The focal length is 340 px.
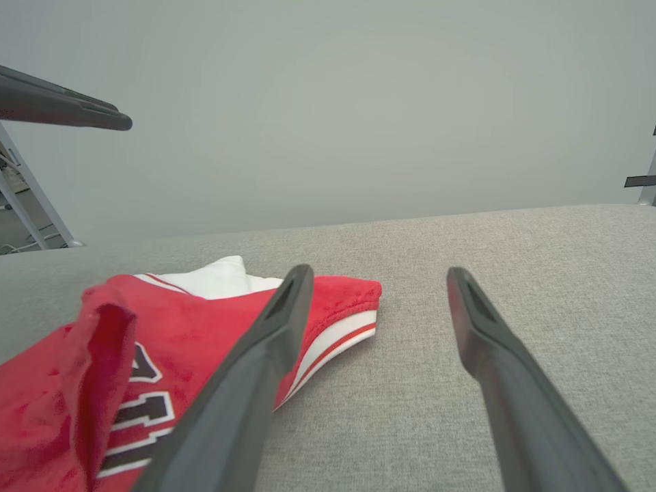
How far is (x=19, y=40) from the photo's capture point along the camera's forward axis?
57.2cm

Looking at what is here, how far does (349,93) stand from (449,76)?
0.515ft

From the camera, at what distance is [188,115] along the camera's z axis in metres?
0.596

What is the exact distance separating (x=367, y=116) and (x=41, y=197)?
0.704 m

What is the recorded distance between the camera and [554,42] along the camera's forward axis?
1.450 ft

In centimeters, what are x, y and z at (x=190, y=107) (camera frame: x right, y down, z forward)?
(-23.1, -23.3, 58.8)

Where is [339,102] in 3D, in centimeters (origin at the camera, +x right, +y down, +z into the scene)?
(1.8, -23.3, 54.2)

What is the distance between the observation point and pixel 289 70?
1.728 feet

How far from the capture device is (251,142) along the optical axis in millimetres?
605

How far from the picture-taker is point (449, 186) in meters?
0.591

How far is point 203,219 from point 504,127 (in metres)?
0.594

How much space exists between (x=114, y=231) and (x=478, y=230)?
758mm

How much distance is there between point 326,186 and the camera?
0.629m

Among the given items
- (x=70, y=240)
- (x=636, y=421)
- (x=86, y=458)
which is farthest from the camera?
(x=70, y=240)

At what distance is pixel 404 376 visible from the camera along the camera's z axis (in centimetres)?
20.4

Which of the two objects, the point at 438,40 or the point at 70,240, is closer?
the point at 438,40

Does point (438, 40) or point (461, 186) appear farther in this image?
point (461, 186)

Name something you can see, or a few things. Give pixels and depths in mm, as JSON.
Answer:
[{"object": "pale wall", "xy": [369, 103], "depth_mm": 536}, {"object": "cloth", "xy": [158, 342], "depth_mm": 181}]
